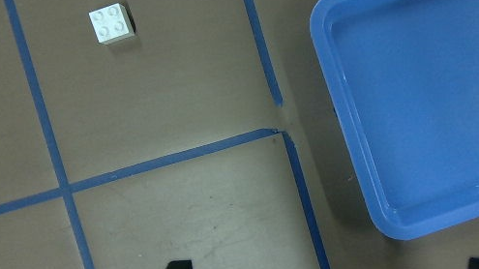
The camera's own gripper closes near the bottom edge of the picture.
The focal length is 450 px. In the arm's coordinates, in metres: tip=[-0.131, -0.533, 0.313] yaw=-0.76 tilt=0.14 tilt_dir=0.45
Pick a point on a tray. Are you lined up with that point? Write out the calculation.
Tray: at (462, 58)
Where the gripper would land: (297, 162)
Gap right in the picture ~ 0.182 m
Gap up in the picture ~ 0.109 m
Picture right, in the arm's axes = (cos(yaw), sin(yaw)) = (cos(-0.76), sin(-0.76)) = (0.725, -0.689)
Picture up, in the arm's axes = (-sin(yaw), cos(yaw)) = (0.689, 0.725)
Move = gap right * picture right + gap up * picture up = 0.182 * (0.725, -0.689) + 0.109 * (0.689, 0.725) = (0.207, -0.046) m
New position = tip + move = (-0.131, -0.533) + (0.207, -0.046) = (0.076, -0.579) m
Length of the move = sqrt(0.207**2 + (-0.046)**2) = 0.212 m
Lined up (within 0.02 m)? 0.212 >= 0.02, so no
